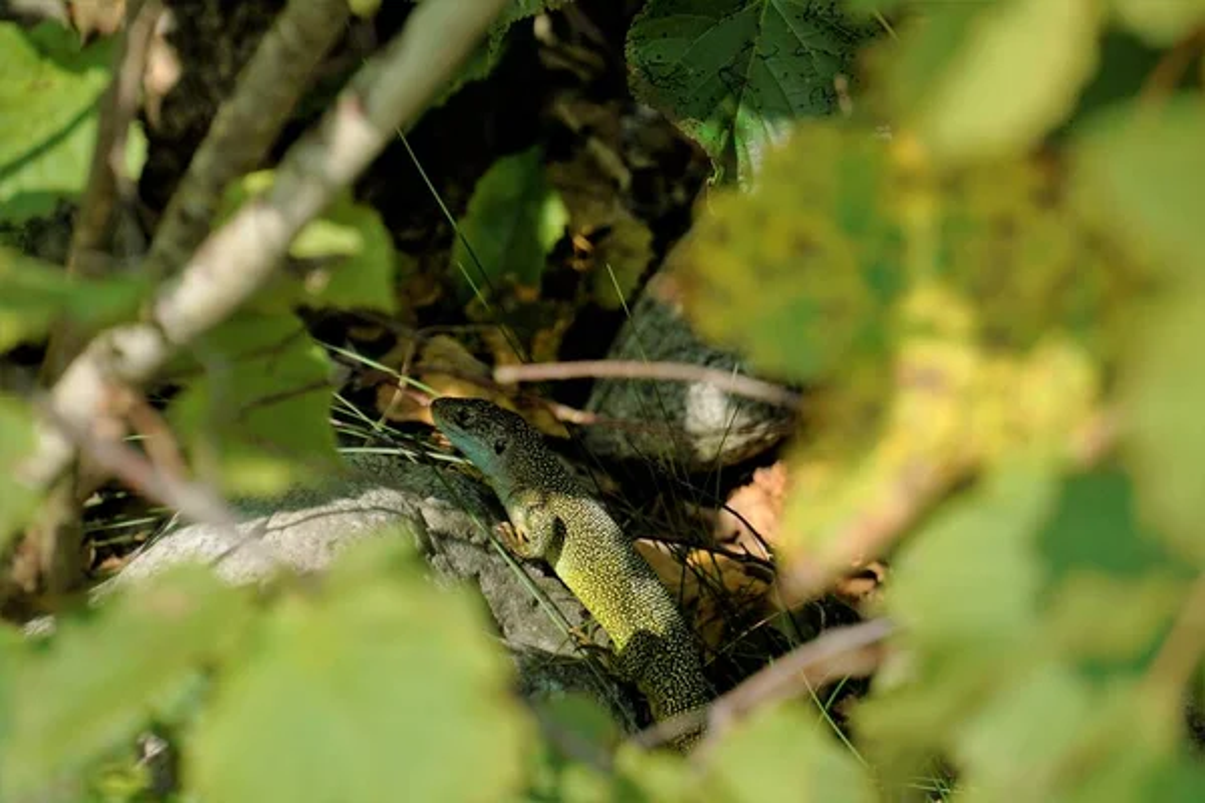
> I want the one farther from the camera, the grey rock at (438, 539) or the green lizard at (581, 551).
the green lizard
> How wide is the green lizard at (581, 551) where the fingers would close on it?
about 2.3 centimetres
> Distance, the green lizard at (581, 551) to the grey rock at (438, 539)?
about 10.2 centimetres
